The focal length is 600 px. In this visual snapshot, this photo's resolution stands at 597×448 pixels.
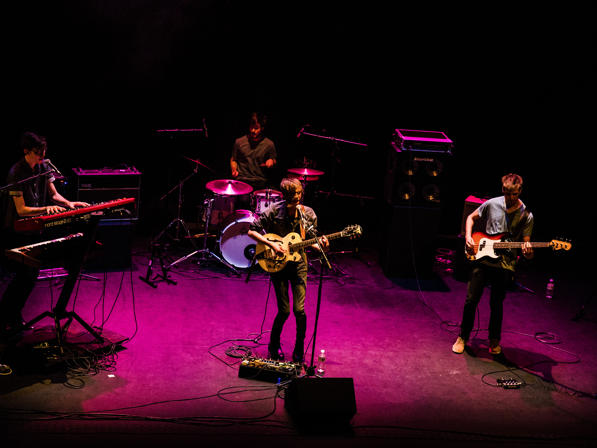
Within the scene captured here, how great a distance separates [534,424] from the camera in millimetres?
4815

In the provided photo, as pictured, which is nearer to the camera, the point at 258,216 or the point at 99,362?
the point at 99,362

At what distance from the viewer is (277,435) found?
4361 mm

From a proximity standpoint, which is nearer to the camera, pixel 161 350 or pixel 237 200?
pixel 161 350

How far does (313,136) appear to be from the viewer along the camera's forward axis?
351 inches

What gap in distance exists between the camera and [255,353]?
5595 millimetres

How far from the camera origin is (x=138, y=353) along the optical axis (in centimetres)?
542

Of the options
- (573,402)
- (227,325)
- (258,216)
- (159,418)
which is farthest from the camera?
(258,216)

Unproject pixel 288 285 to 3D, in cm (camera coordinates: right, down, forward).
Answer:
(-9, 54, 522)

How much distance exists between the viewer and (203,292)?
7.12 meters

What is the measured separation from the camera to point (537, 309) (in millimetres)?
7314

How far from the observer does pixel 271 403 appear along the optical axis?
15.6 ft

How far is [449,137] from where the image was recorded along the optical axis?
9708mm

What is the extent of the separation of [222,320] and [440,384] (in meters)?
2.32

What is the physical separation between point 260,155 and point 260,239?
380cm

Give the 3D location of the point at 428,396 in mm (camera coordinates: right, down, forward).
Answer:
(1107, 1466, 5106)

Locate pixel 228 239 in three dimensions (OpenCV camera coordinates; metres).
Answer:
(-0.93, 0.20, 7.90)

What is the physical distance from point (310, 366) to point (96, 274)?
3.50m

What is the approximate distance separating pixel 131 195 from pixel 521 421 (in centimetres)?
526

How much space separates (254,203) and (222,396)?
373cm

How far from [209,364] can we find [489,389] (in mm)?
2501

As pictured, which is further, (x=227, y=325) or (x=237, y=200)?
(x=237, y=200)

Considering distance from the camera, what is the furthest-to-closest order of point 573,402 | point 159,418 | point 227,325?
point 227,325, point 573,402, point 159,418
